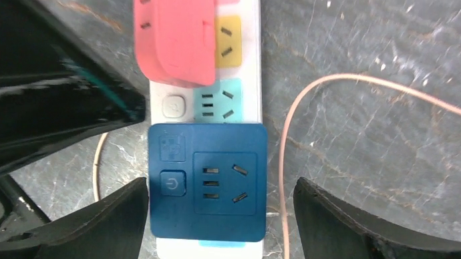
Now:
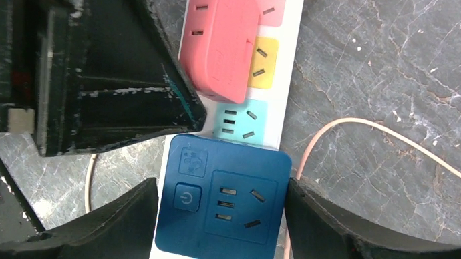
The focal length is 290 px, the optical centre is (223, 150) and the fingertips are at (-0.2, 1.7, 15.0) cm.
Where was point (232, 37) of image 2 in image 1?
[185, 23]
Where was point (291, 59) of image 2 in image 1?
[256, 31]
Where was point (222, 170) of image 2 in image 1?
[201, 151]
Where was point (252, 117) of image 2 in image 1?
[229, 96]
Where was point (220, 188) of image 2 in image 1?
[202, 169]
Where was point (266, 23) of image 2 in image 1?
[225, 1]
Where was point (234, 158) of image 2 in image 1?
[211, 138]
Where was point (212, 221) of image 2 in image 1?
[201, 202]
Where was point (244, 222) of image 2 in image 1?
[232, 197]
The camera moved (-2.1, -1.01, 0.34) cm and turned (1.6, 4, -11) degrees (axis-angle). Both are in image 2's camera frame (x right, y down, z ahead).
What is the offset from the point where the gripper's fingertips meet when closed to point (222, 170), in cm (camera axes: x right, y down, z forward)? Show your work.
Match in image 1: (201, 151)
Lens distortion: small
Without the rotation = (201, 151) rotated by (-1.6, -4, 11) degrees = (180, 153)
Disparity in x = 180 − 222 = -42 px
Pixels from centre = 180 − 223 = -43 px
Depth = (focal length × move right − pixels from centre × move ahead) ÷ disparity = (290 × (-2.1) − (-43) × 0.34) ÷ (-42) = (-609 − (-14.62)) ÷ (-42) = -594.38 ÷ (-42) = 14.2 cm
Right of the camera = (x − centre x) × depth ÷ focal length = (222 − 223) × 14.2 ÷ 290 = 0.0 cm
Down from the camera = (y − centre y) × depth ÷ focal length = (170 − 150) × 14.2 ÷ 290 = 1.0 cm
Offset = (right, down, depth) − fingertips = (0.0, 1.0, 14.2) − (-0.2, 1.7, 15.0) = (0.2, -0.7, -0.8) cm
Would the fingertips close on that exact spot? maybe
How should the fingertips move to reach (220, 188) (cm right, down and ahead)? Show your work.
Match in image 1: (202, 169)
Lens distortion: small
Without the rotation = (202, 169) rotated by (-1.6, -4, 11) degrees = (178, 171)
Disparity in x = 178 − 220 = -42 px
Pixels from centre = 178 − 223 = -45 px
Depth = (focal length × move right − pixels from centre × move ahead) ÷ disparity = (290 × (-2.1) − (-45) × 0.34) ÷ (-42) = (-609 − (-15.3)) ÷ (-42) = -593.7 ÷ (-42) = 14.1 cm
Right of the camera = (x − centre x) × depth ÷ focal length = (220 − 223) × 14.1 ÷ 290 = -0.1 cm
Down from the camera = (y − centre y) × depth ÷ focal length = (188 − 150) × 14.1 ÷ 290 = 1.8 cm
Offset = (right, down, depth) − fingertips = (-0.1, 1.8, 14.1) − (-0.2, 1.7, 15.0) = (0.1, 0.1, -0.9) cm
Would the fingertips close on that exact spot? yes
